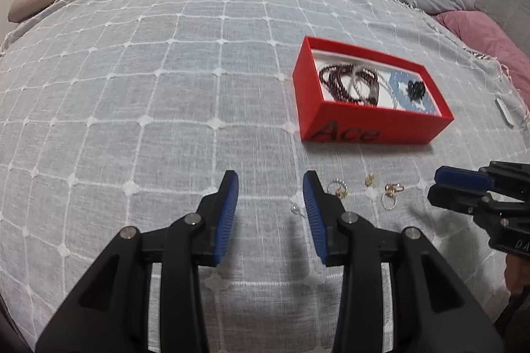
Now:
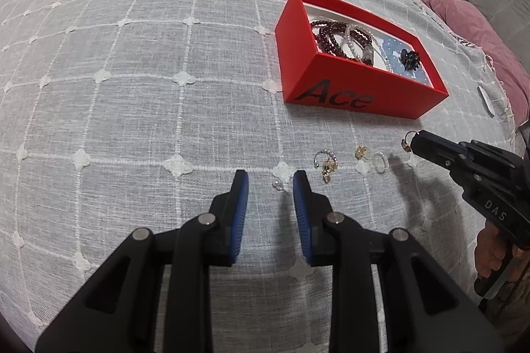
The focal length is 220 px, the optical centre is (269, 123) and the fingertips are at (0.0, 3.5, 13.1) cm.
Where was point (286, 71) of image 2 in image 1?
[302, 113]
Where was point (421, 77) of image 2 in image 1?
[428, 105]
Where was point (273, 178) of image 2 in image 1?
[291, 204]
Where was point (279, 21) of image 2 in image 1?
[295, 67]
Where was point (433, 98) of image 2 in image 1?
[441, 124]
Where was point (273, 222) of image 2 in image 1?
[290, 240]
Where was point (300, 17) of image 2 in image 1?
[310, 67]
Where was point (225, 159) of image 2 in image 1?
[252, 189]
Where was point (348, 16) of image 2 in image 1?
[356, 57]
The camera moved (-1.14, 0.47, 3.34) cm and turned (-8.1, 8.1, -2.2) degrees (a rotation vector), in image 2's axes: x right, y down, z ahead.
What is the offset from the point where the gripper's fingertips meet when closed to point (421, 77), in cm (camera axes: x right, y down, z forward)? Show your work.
Same point in image 1: (428, 105)
Lens distortion: significant, but it mostly cancels in the depth
With the camera's turn undone = (428, 105) rotated by (8.1, -8.1, 2.2) degrees = (388, 81)
Disparity in x = 388 - 421 = -33 px
Pixels from centre = 388 - 269 = 119 px
Depth = (focal length * move right - pixels from centre * move ahead) / disparity = (220 * (-1.14) - 119 * 3.34) / (-33) = (-250.8 - 397.46) / (-33) = -648.26 / (-33) = 19.6 cm
Right of the camera ~ 16.8 cm
Down from the camera ~ -5.1 cm
From the fingertips = (right, down, depth) - fingertips = (16.8, -5.1, 19.6) - (0.0, 3.5, 13.1) = (16.8, -8.6, 6.5) cm
Between the fingers? no
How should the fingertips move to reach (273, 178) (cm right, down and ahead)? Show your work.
Same point in image 1: (291, 204)
Lens distortion: too large to triangulate
Estimated depth ~ 14.4 cm
Right of the camera = (x - centre x) * depth / focal length = (273 - 269) * 14.4 / 220 = 0.3 cm
Down from the camera = (y - centre y) * depth / focal length = (178 - 123) * 14.4 / 220 = 3.6 cm
From the fingertips = (right, down, depth) - fingertips = (0.3, 3.6, 14.4) - (0.0, 3.5, 13.1) = (0.3, 0.1, 1.3) cm
Between the fingers? maybe
